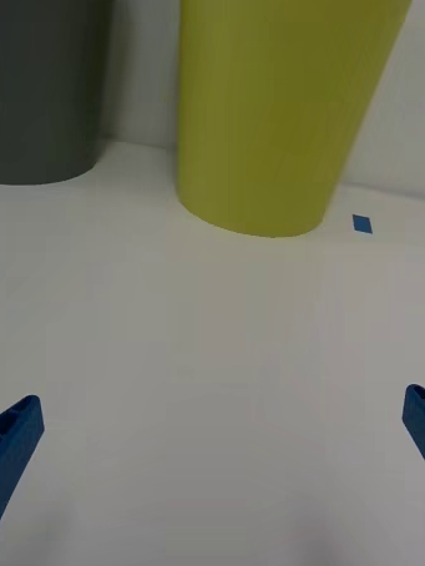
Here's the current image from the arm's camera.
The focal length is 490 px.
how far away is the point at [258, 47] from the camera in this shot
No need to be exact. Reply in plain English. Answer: Its depth is about 36 centimeters.
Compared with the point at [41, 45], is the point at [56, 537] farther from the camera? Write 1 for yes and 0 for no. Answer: 0
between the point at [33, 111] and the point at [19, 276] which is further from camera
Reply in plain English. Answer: The point at [33, 111] is deeper.
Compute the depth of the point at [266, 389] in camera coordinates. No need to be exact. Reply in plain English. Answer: It's about 30 centimeters away.
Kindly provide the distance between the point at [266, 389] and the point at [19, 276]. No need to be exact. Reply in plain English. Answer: About 19 centimeters, straight-line.
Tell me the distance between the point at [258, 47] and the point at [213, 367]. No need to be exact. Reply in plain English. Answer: They're about 24 centimeters apart.
